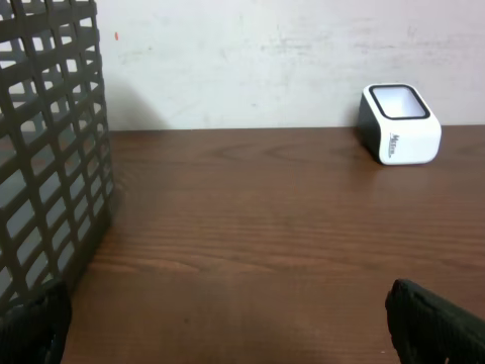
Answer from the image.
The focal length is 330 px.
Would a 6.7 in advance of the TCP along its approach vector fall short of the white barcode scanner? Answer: Yes.
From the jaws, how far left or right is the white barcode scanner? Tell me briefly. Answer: 9.5 in right, approximately.
